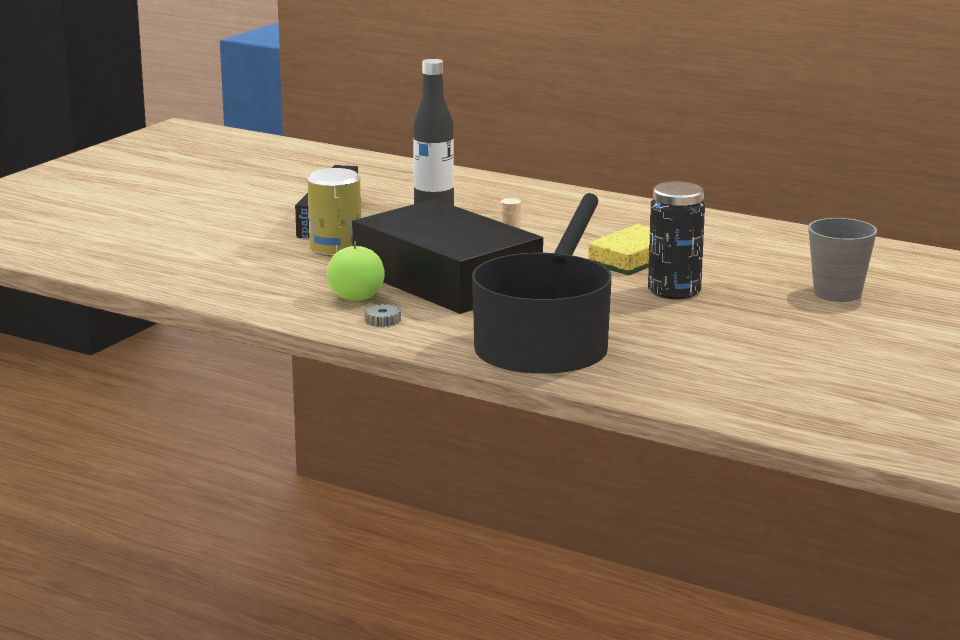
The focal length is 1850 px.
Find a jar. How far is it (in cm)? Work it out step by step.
Location: (676, 240)
Edge pixels: (674, 298), (678, 182)
Size in pixels = √((678 − 674)² + (298 − 182)²) = 116 px
Actual size ≈ 15.2 cm
Distance = focal length × actual size / size in pixels = 1850 × 15.2 / 116 = 242.4 cm
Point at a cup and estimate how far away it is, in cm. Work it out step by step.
Location: (840, 257)
Edge pixels: (811, 260), (869, 260)
Size in pixels = 869 − 811 = 58 px
Actual size ≈ 7.5 cm
Distance = focal length × actual size / size in pixels = 1850 × 7.5 / 58 = 239.2 cm
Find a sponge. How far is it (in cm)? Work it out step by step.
Location: (622, 250)
Edge pixels: (588, 249), (648, 249)
Size in pixels = 648 − 588 = 60 px
Actual size ≈ 8.4 cm
Distance = focal length × actual size / size in pixels = 1850 × 8.4 / 60 = 259.0 cm
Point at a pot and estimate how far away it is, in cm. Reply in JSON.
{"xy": [543, 322], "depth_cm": 218.6}
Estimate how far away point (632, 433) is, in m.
2.11
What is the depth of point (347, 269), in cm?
240.1
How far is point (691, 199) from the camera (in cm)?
239.6
